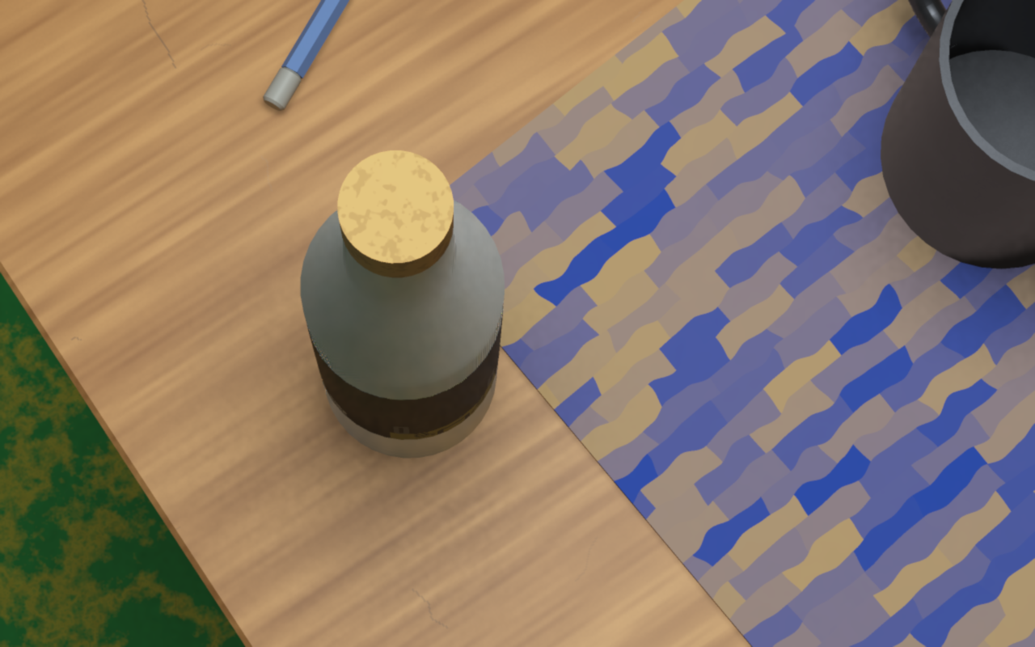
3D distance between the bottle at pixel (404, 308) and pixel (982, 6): 25.5 centimetres
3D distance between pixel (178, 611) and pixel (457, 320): 112.3 centimetres
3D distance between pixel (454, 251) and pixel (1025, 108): 28.8 centimetres
